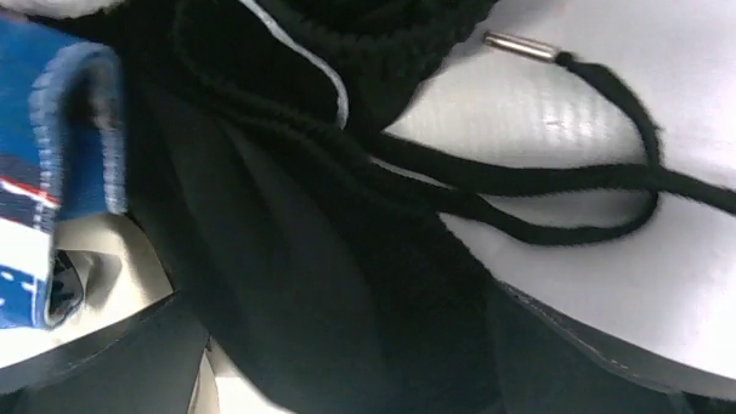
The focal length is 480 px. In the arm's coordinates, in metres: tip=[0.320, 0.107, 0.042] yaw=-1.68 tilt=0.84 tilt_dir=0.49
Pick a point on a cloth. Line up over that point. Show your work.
Cloth: at (41, 131)
Where the gripper would land: (348, 294)
Offset right in the picture ≈ -0.034 m
Offset up in the picture ≈ 0.051 m
Picture right, in the arm's axes = (cos(yaw), sin(yaw)) = (cos(-1.68), sin(-1.68)) = (-0.109, -0.994)
Picture up, in the arm's axes = (-sin(yaw), cos(yaw)) = (0.994, -0.109)
Move = offset right · picture right + offset up · picture up = -0.034 · (-0.109, -0.994) + 0.051 · (0.994, -0.109) = (0.054, 0.028) m
Target = tip + move = (0.320, 0.107) + (0.054, 0.028) = (0.374, 0.135) m
Distance to move = √(0.054² + 0.028²) = 0.061 m
Lined up before the move (within 0.02 m)? 0.061 ≥ 0.02, so no
